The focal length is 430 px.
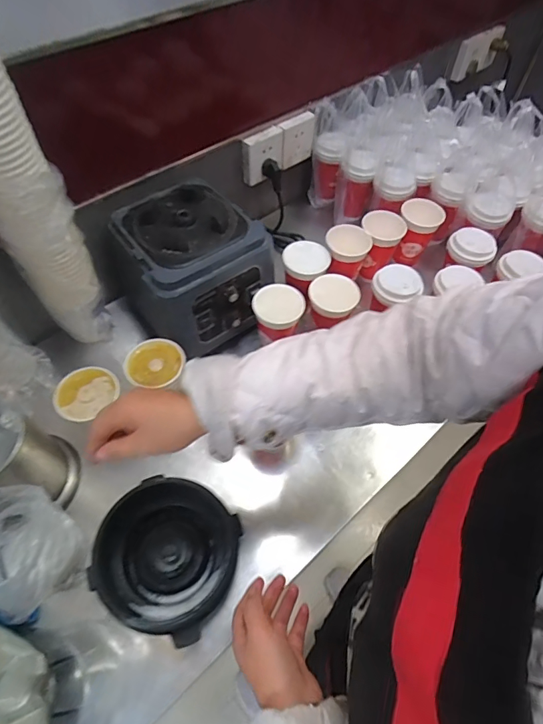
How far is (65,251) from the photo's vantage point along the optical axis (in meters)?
0.61

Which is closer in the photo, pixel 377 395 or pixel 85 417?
pixel 377 395

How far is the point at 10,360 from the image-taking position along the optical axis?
65.9cm

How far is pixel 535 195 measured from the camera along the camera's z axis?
2.851ft

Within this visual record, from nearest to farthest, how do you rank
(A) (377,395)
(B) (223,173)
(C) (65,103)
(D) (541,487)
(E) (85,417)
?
(D) (541,487)
(A) (377,395)
(E) (85,417)
(B) (223,173)
(C) (65,103)

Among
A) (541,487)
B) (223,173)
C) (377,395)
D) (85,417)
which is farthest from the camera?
(223,173)

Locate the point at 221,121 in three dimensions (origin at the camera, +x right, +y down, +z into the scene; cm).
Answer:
(-13.4, -63.7, 112.9)

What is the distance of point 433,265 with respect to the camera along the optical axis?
96.9 centimetres

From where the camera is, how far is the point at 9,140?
18.93 inches

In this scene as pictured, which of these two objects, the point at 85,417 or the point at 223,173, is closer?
the point at 85,417

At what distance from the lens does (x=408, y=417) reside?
0.38 m

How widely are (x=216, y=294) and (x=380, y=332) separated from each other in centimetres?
38.1

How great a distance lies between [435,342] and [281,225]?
729 mm

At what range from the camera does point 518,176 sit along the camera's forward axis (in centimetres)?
88.6

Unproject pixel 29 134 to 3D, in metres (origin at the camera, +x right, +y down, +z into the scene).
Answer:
(-0.284, -0.267, 0.500)

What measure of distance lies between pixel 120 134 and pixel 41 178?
755mm

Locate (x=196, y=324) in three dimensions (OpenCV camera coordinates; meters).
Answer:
(-0.126, -0.063, 0.719)

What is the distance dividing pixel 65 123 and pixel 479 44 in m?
1.15

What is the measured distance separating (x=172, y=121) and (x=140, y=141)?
4.89 inches

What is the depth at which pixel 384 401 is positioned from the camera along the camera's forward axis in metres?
0.37

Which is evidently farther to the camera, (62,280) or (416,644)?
(62,280)

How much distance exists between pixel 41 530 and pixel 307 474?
0.38m

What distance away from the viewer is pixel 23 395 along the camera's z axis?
0.71 meters
